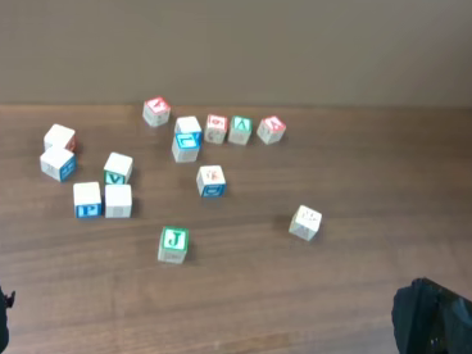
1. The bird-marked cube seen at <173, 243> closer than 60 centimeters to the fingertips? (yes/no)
Yes.
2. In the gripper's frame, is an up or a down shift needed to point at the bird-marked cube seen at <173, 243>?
Down.
